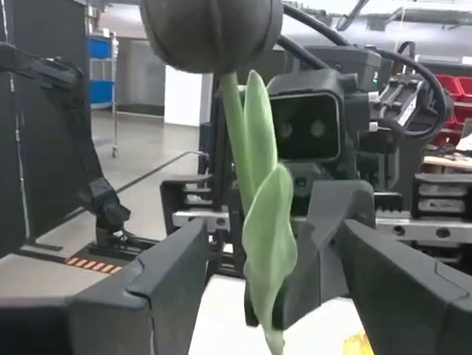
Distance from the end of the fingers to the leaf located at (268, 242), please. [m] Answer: Estimated at 0.011 metres.
